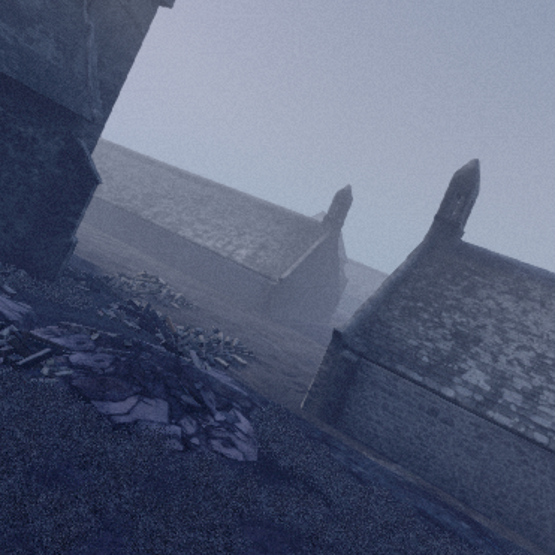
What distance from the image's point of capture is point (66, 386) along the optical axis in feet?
39.0

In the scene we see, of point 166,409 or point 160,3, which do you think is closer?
point 166,409

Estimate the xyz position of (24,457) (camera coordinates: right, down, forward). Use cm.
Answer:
(-425, 300, 855)

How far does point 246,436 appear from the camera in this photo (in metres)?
13.6

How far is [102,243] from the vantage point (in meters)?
39.6

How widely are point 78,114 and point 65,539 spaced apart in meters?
15.5

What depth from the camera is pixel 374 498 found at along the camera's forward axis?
12295mm

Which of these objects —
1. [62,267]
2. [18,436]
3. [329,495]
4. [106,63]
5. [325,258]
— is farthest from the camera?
[325,258]

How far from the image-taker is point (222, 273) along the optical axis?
4053 cm

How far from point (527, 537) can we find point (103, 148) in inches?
2186

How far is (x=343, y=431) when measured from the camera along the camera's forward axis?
17844mm

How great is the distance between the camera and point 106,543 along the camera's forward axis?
774 centimetres

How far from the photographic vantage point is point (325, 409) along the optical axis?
18.0 m

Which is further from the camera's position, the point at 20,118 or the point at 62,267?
the point at 62,267

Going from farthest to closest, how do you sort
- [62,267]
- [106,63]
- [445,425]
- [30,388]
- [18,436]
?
[106,63] > [62,267] > [445,425] > [30,388] > [18,436]

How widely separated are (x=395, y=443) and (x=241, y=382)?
601cm

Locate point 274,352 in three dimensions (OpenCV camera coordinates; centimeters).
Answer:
(-9, 395, 2625)

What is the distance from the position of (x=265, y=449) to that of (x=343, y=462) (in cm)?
306

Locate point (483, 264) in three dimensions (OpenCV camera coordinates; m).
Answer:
(9.61, -0.68, 21.71)

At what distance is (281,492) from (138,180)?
4542cm

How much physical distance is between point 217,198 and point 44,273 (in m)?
29.8

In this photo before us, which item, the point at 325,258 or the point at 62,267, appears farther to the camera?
the point at 325,258

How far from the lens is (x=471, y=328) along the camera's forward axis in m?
18.7
